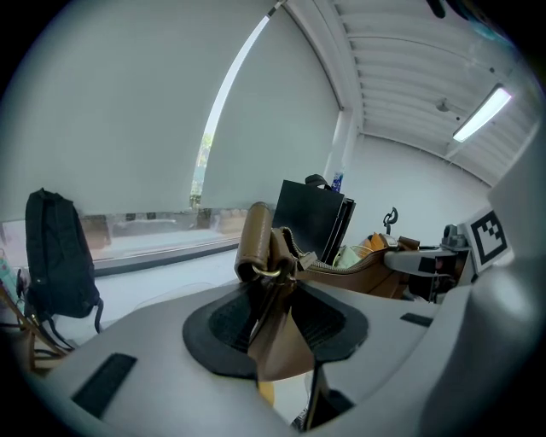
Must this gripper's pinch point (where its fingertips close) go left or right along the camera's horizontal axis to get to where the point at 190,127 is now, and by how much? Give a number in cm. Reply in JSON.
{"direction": "left", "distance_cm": 39.2}

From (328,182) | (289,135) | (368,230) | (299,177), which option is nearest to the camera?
(289,135)

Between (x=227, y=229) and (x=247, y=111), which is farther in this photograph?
(x=227, y=229)

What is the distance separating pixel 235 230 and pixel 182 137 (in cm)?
92.6

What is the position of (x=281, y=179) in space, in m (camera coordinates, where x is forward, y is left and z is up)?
(1.111, -0.076, 0.332)

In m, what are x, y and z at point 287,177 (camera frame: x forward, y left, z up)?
(1.163, -0.136, 0.373)

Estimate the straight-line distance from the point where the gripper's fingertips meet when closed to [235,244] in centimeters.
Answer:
103.6

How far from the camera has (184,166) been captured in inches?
21.10

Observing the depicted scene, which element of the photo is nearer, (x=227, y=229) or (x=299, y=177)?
(x=227, y=229)

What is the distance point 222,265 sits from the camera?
0.83 metres

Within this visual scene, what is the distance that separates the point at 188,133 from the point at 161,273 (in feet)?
2.49

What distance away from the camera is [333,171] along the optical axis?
5.881 ft

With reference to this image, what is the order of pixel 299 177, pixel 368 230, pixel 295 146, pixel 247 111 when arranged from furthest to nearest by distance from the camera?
pixel 368 230 > pixel 299 177 > pixel 295 146 > pixel 247 111

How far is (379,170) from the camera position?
2074 mm

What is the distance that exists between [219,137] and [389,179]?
295.5 cm

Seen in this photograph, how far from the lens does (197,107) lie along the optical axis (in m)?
0.45

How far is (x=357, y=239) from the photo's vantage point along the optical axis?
242.2cm

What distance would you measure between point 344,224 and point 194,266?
3.504 feet

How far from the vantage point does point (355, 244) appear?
244.3cm

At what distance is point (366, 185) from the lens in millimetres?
2257

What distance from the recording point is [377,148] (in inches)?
79.99

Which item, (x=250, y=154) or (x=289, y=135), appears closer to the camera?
(x=250, y=154)

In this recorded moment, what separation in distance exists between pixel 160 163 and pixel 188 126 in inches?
8.42

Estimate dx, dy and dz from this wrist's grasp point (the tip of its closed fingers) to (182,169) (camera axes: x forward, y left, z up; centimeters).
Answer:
(42.2, 44.8, 28.6)

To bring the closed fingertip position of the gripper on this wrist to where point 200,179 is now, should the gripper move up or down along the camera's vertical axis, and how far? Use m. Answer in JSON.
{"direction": "up", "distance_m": 0.252}

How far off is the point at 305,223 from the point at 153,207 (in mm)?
779

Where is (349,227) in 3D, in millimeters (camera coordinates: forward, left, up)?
(2507, -1640, -221)
